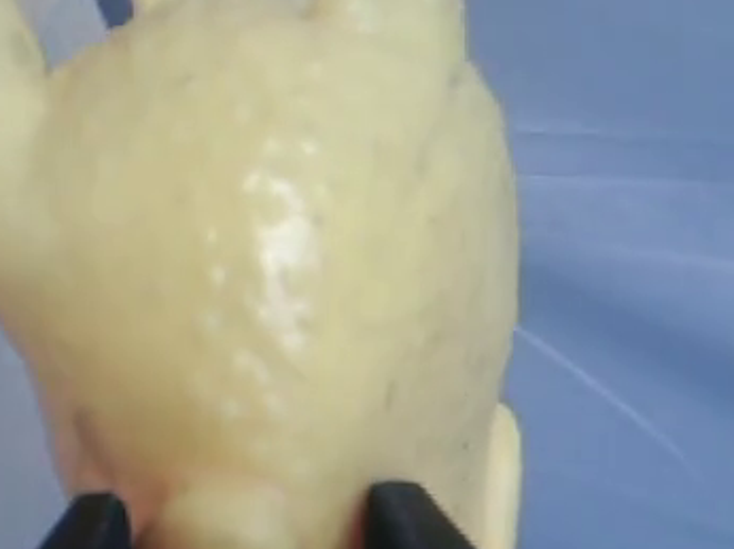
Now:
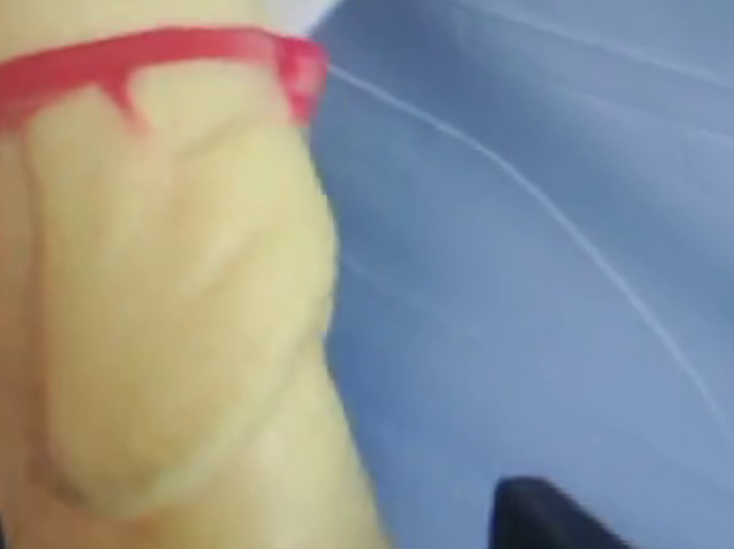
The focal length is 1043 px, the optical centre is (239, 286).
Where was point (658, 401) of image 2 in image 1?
[603, 467]
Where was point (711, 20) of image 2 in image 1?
[507, 102]
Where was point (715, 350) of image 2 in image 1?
[629, 402]
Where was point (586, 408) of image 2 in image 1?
[546, 491]
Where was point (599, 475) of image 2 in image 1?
out of view
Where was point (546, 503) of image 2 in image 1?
on the gripper
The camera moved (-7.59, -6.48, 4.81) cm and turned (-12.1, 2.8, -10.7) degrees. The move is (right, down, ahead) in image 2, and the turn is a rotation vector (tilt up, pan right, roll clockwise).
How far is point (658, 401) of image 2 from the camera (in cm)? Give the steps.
In image 1: (603, 467)
Lens distortion: small
Corrected for the turn = (603, 467) rotated by (12.1, -2.8, 10.7) degrees = (522, 302)
Parallax in x = 522 − 658 = -136 px
Pixels from centre = 522 − 239 = 283 px
Depth = (focal length × move right − pixels from centre × move ahead) / parallax = (1043 × (-7.59) − 283 × 4.81) / (-136) = (-7916.37 − 1361.23) / (-136) = -9277.6 / (-136) = 68.2 cm
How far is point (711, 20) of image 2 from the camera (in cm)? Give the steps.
In image 1: (507, 102)
Lens distortion: small
Corrected for the turn = (507, 102) rotated by (12.1, -2.8, 10.7) degrees = (519, -80)
Parallax in x = 519 − 711 = -192 px
Pixels from centre = 519 − 239 = 280 px
Depth = (focal length × move right − pixels from centre × move ahead) / parallax = (1043 × (-7.59) − 280 × 4.81) / (-192) = (-7916.37 − 1346.8) / (-192) = -9263.17 / (-192) = 48.2 cm
